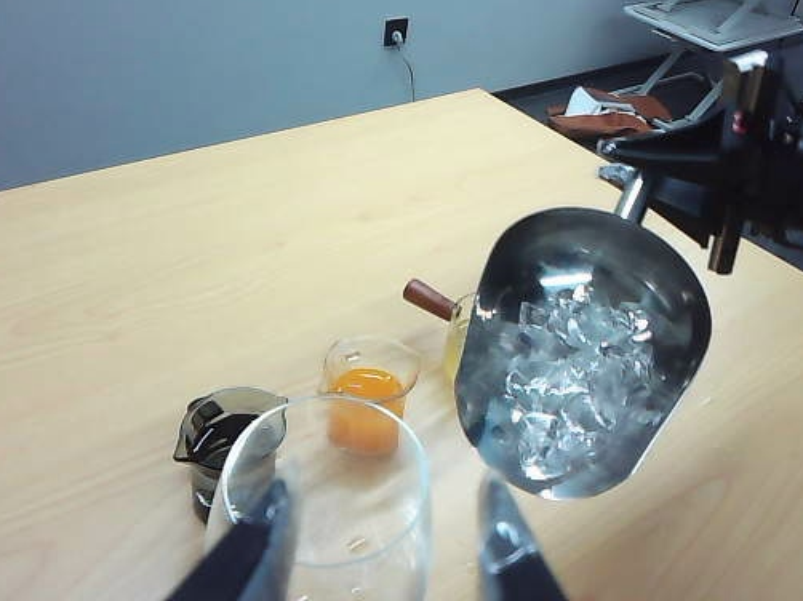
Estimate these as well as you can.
Side of the ice scoop @ (586,344) with respect to the end effector: left or right?
A: left B: right
B
Robot, how far forward along the tool axis is the ice scoop @ (586,344) from your fingertips?
A: 26.0 inches B: 9.2 inches C: 5.5 inches D: 15.5 inches
B
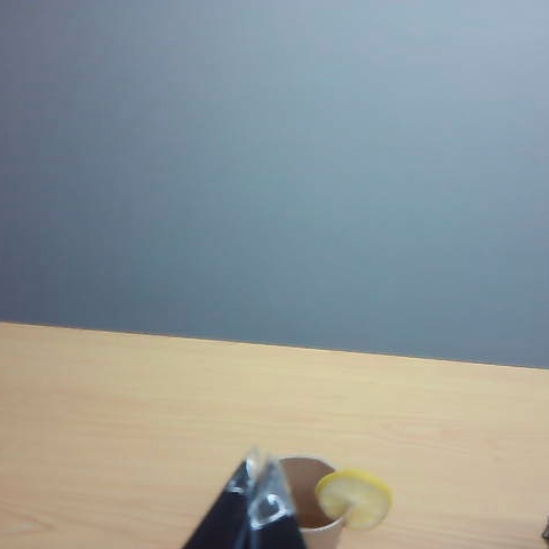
Side of the lemon cup @ (313,509) with respect to the end effector: left or right?
A: left B: right
B
Robot, how far forward along the tool axis is the lemon cup @ (313,509) from your fingertips?
A: 8.2 inches B: 35.6 inches C: 17.1 inches D: 74.3 inches
A
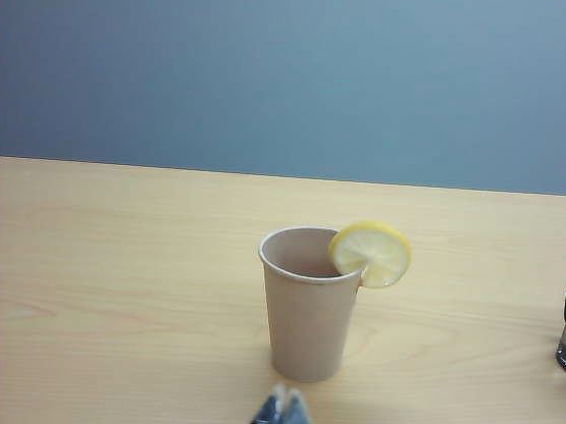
Robot, how far forward along the tool axis is the lemon-slice cup @ (310,303) from your fingertips?
A: 6.7 inches B: 3.1 inches
A
